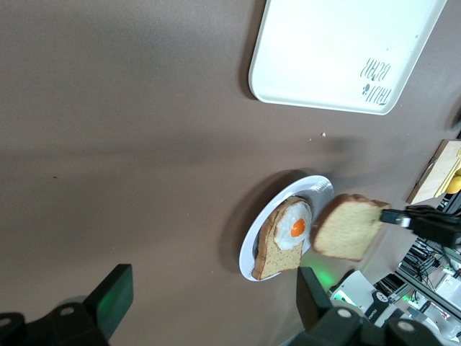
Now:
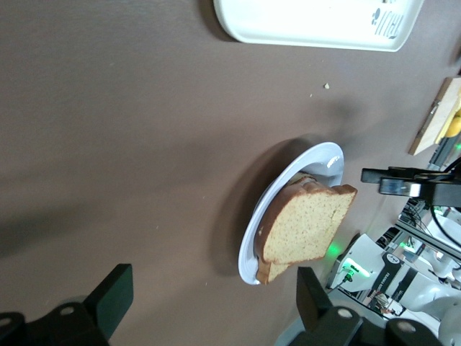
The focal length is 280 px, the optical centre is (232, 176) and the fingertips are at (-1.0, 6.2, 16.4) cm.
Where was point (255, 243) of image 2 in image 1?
[254, 244]
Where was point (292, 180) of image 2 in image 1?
[288, 200]
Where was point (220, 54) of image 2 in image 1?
[247, 107]
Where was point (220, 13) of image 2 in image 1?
[250, 84]
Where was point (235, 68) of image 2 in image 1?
[256, 116]
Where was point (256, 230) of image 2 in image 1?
[257, 233]
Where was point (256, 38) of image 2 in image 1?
[272, 100]
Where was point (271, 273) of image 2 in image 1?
[264, 272]
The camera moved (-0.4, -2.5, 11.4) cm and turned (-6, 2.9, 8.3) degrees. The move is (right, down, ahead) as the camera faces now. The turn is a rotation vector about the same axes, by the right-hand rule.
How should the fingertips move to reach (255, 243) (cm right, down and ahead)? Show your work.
Same point in image 1: (254, 244)
Lens distortion: small
With the camera's turn undone = (254, 244) rotated by (6, -2.9, -8.3) degrees = (247, 211)
Disparity in y = 211 − 243 = -32 px
Pixels from centre = 211 − 176 = 35 px
Depth = (focal length × move down − pixels from centre × move ahead) / disparity = (280 × (-2.5) − 35 × 11.4) / (-32) = (-700 − 399) / (-32) = -1099 / (-32) = 34.3 cm
Right of the camera = (x − centre x) × depth / focal length = (255 − 232) × 34.3 / 280 = 2.8 cm
Down from the camera = (y − centre y) × depth / focal length = (243 − 176) × 34.3 / 280 = 8.2 cm
Offset = (right, down, depth) − fingertips = (2.8, 8.2, 34.3) − (-1.0, 6.2, 16.4) = (3.8, 2.0, 17.9) cm
Between the fingers? no
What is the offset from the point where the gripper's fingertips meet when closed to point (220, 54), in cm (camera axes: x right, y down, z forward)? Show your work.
Same point in image 1: (247, 107)
Lens distortion: small
With the camera's turn undone = (247, 107) rotated by (6, -2.9, -8.3) degrees = (221, 75)
Disparity in y = 75 − 54 = 21 px
Pixels from centre = 75 − 176 = -101 px
Depth = (focal length × move down − pixels from centre × move ahead) / disparity = (280 × (-2.5) − (-101) × 11.4) / 21 = (-700 − (-1151.4)) / 21 = 451.4 / 21 = 21.5 cm
Right of the camera = (x − centre x) × depth / focal length = (220 − 232) × 21.5 / 280 = -0.9 cm
Down from the camera = (y − centre y) × depth / focal length = (54 − 176) × 21.5 / 280 = -9.4 cm
Offset = (right, down, depth) − fingertips = (-0.9, -9.4, 21.5) − (-1.0, 6.2, 16.4) = (0.1, -15.6, 5.1) cm
Between the fingers? no
